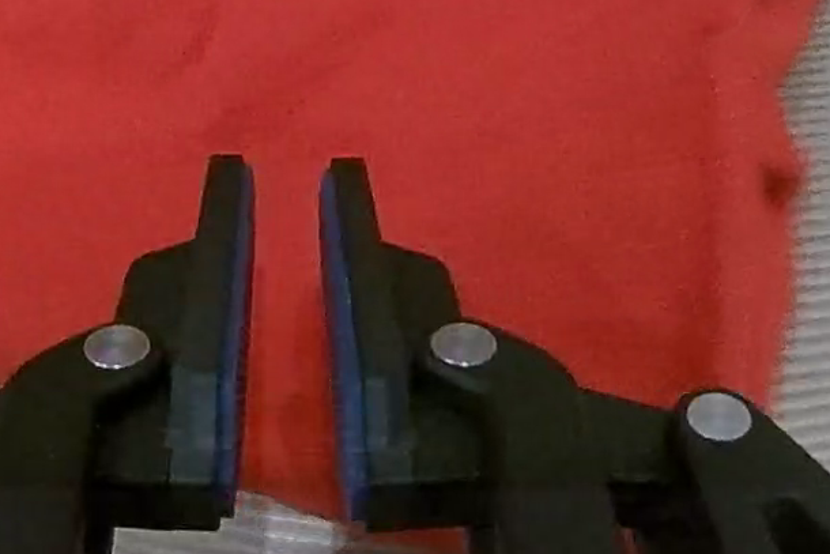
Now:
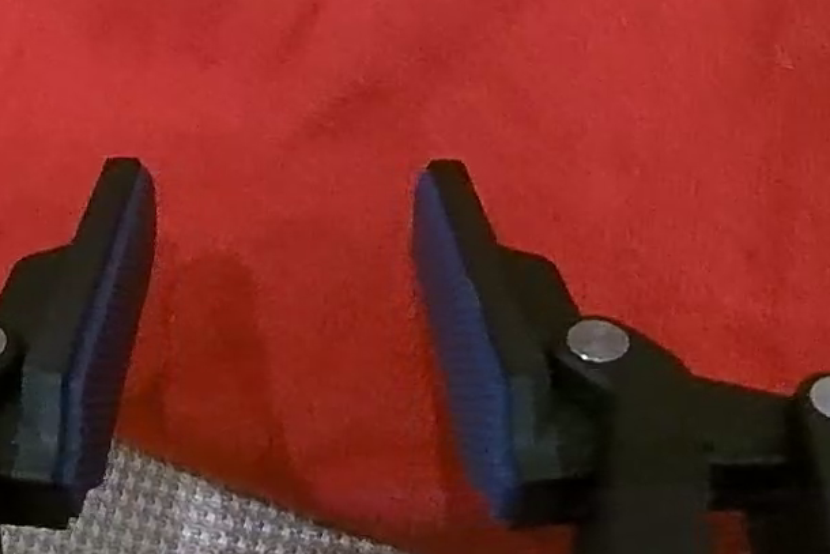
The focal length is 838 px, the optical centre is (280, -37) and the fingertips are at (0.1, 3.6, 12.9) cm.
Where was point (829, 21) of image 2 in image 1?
[673, 44]
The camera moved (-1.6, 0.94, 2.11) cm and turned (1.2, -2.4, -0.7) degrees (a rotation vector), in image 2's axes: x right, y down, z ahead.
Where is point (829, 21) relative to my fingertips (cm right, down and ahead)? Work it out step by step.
Same point in image 1: (673, 44)
Lens distortion: too large to triangulate
Estimated depth ≈ 12.2 cm
Right of the camera ≈ 9.5 cm
Down from the camera ≈ 1.0 cm
From the fingertips = (right, down, depth) - fingertips = (9.5, 1.0, 12.2) - (0.1, 3.6, 12.9) = (9.4, -2.6, -0.7) cm
Between the fingers? no
